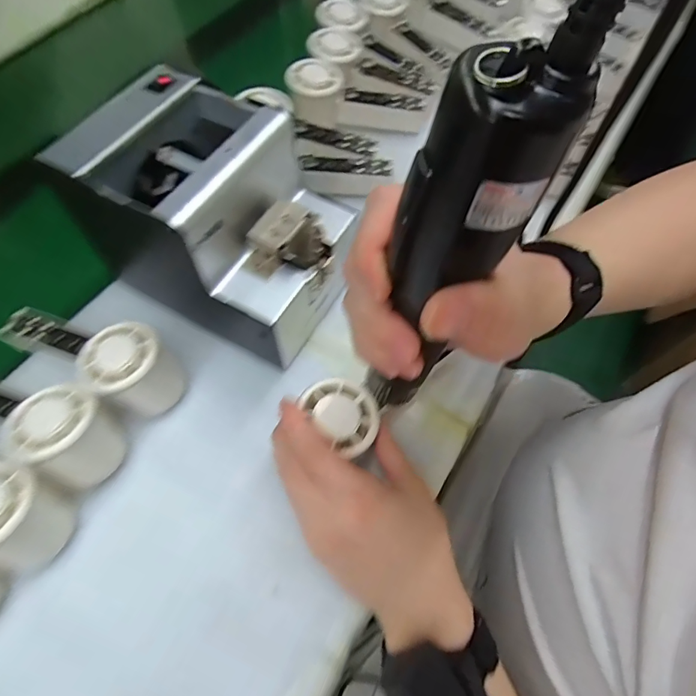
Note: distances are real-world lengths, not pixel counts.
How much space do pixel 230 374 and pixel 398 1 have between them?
0.496 meters

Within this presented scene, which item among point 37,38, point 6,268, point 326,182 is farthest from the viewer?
point 37,38

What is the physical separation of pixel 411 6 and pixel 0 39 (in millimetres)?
658

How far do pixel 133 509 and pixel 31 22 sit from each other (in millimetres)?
815

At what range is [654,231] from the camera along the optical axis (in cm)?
29.7

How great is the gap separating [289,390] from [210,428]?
68 millimetres

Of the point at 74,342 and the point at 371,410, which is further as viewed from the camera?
the point at 74,342

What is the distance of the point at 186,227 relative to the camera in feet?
0.866

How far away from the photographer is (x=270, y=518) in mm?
321

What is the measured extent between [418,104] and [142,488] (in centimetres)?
46.2

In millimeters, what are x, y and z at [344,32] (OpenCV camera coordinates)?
(-4, -361, 506)

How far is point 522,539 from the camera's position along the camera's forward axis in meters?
0.353

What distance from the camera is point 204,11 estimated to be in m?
1.023

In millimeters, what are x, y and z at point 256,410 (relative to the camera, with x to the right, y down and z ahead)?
(-74, 51, 357)

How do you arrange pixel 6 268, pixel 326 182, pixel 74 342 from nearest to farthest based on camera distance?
pixel 74 342
pixel 326 182
pixel 6 268

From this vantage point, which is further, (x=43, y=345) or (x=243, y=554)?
(x=43, y=345)

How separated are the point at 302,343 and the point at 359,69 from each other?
33.8 cm

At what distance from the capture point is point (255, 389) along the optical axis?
1.193 ft

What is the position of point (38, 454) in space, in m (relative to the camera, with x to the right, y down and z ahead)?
(-0.197, 0.068, 0.281)

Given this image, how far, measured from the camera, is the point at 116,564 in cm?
30.0

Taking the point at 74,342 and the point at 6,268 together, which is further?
the point at 6,268

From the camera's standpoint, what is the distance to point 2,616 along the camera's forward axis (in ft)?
0.940

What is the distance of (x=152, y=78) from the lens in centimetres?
31.9
